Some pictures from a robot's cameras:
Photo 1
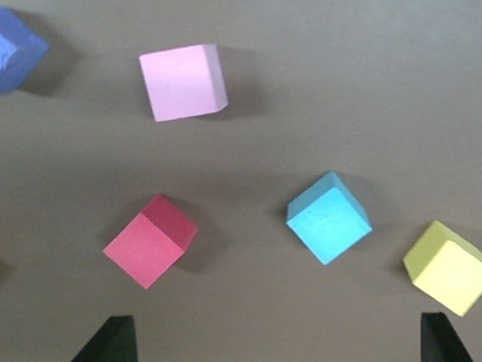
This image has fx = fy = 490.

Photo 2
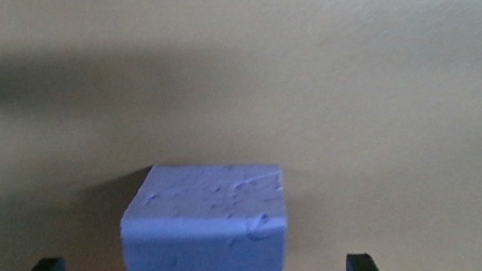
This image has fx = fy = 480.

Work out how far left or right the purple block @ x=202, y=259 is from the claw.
0.2 cm to the left.
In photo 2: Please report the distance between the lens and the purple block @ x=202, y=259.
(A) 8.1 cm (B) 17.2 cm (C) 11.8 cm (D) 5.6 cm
B
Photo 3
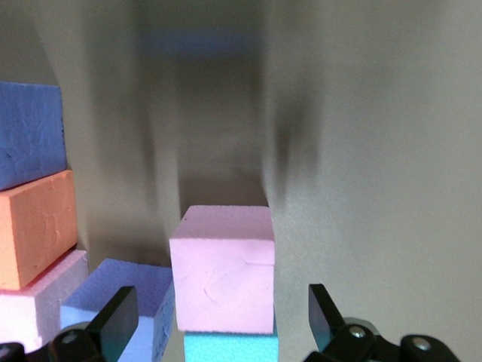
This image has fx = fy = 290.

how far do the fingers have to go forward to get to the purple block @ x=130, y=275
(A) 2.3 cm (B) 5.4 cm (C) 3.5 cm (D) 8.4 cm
B
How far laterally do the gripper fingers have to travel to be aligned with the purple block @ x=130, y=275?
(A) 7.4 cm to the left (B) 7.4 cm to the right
A
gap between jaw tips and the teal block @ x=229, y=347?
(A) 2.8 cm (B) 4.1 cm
B
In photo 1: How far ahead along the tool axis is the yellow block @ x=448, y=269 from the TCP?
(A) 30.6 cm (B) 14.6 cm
A
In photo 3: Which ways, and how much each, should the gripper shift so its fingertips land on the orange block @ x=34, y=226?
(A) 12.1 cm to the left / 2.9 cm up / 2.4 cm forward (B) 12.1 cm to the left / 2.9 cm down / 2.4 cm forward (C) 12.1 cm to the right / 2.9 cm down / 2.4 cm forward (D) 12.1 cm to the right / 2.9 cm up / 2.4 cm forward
A
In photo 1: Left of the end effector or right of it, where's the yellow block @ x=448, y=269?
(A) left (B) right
B
